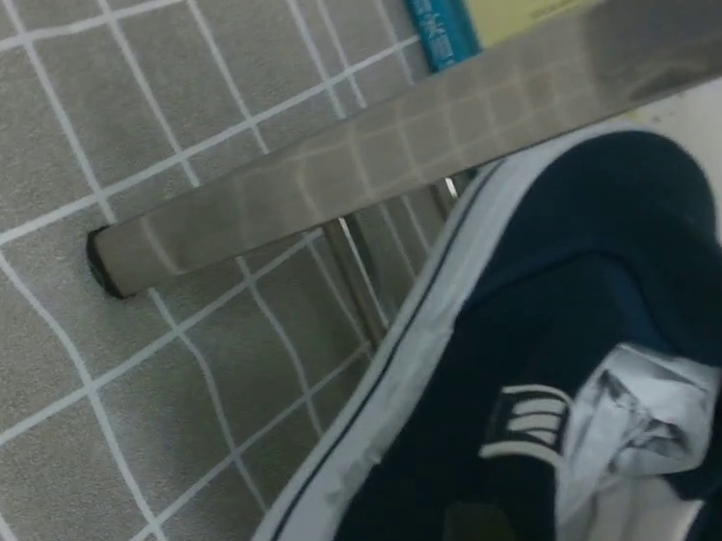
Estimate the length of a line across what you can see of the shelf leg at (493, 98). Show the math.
Real span ≈ 2.0 cm
Opposite edges: (477, 55), (513, 152)
Span in pixels = √((513 − 477)² + (152 − 55)²) = 103 px
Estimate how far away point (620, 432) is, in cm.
24.5
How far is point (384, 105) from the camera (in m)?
0.18
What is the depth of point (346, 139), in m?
0.19
